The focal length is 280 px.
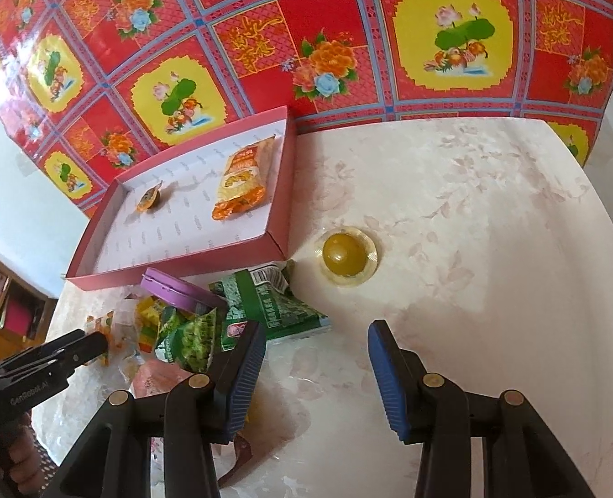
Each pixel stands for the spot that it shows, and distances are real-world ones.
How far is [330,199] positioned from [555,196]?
0.185m

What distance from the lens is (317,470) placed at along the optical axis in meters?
0.112

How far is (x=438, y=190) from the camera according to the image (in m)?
0.186

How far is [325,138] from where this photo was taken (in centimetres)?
26.7

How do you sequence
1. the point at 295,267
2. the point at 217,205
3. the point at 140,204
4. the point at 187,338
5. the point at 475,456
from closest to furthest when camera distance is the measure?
the point at 475,456, the point at 187,338, the point at 295,267, the point at 217,205, the point at 140,204

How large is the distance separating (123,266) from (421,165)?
30.6cm

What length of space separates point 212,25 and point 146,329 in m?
0.268

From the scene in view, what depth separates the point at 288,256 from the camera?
0.197 metres

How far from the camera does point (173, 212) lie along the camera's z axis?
273 mm

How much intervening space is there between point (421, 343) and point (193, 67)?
1.011 feet

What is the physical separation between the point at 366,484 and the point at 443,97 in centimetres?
31.6

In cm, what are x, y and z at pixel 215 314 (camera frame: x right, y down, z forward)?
(-4.9, 3.5, 14.2)

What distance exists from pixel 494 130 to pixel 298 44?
19.8 cm

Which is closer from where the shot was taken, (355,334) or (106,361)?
(355,334)

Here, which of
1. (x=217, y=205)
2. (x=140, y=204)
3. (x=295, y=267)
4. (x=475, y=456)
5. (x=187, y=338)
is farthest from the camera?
(x=140, y=204)

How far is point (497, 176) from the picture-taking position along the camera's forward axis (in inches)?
6.76

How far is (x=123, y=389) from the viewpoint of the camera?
0.173 metres

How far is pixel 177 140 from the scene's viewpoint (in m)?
0.305

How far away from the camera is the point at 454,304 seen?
0.139m

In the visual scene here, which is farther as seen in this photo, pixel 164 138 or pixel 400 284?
pixel 164 138

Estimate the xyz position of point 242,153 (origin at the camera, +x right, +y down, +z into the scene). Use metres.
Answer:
(-0.061, -0.090, 0.250)

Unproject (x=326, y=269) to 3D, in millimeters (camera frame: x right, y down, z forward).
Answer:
(13, 13, 181)
